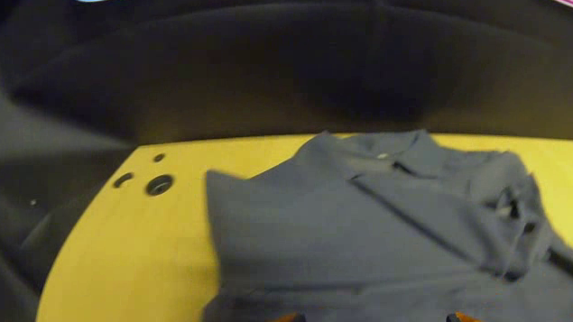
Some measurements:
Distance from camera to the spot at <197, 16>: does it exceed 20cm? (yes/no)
yes
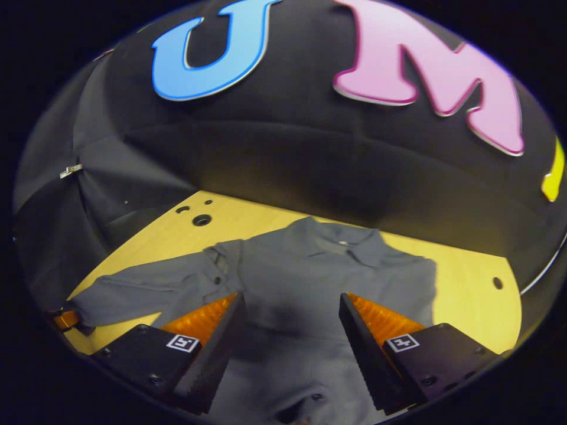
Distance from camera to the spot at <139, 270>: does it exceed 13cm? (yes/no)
yes
